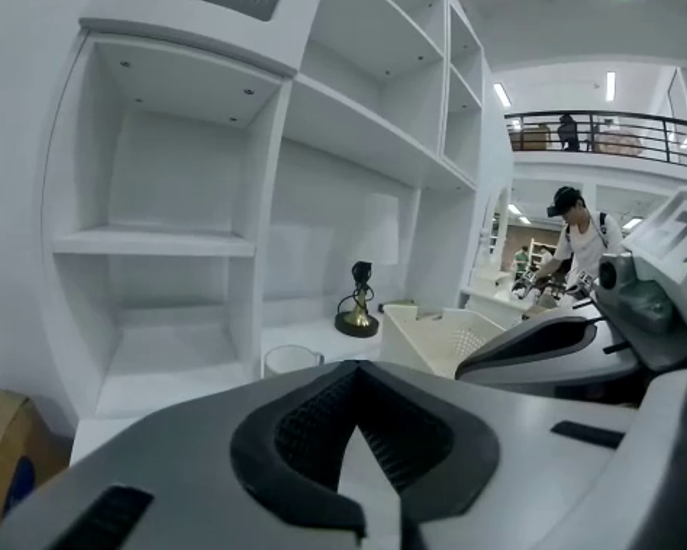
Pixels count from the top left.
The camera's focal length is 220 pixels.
**Question:** Which lies at a shorter distance from the camera: point 487,288 or point 210,286?
A. point 210,286
B. point 487,288
**Answer:** A.

**Question:** Camera-to-point 455,360 range?
A. 514mm
B. 1088mm
C. 115mm
D. 243mm
**Answer:** A.

**Question:** How far into the scene is point 213,349, counting from the camera?
A. 425mm
B. 208mm
**Answer:** A.

